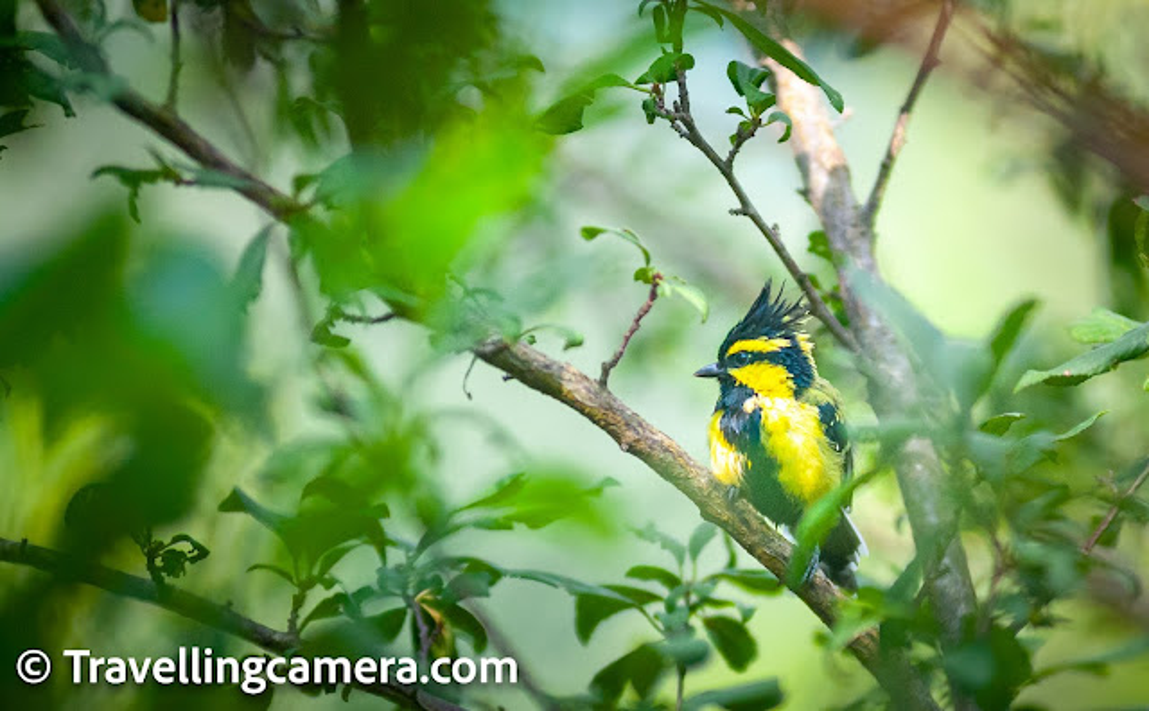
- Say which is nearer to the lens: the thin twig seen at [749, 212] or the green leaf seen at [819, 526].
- the green leaf
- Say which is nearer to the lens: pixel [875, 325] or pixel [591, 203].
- pixel [875, 325]
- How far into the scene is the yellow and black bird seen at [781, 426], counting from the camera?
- 707 mm
